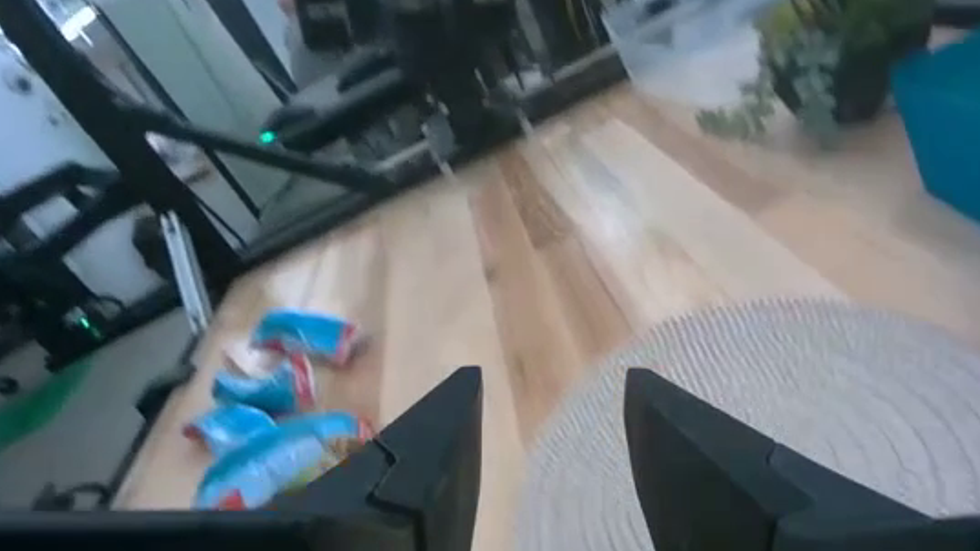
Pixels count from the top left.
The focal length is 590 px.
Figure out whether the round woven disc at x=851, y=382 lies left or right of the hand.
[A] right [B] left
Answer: A
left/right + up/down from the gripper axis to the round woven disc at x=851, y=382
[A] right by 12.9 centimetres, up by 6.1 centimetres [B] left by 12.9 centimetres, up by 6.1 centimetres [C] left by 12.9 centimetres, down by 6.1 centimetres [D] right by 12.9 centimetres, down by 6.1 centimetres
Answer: D
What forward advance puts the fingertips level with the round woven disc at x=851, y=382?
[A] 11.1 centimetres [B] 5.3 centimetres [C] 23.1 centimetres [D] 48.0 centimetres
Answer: A
